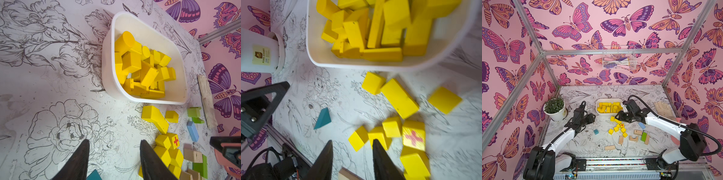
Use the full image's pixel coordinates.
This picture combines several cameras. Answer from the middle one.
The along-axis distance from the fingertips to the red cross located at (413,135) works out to 1.6 inches.
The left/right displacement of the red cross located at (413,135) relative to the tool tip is 3.5 inches to the right.
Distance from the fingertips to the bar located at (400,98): 4.4 inches.
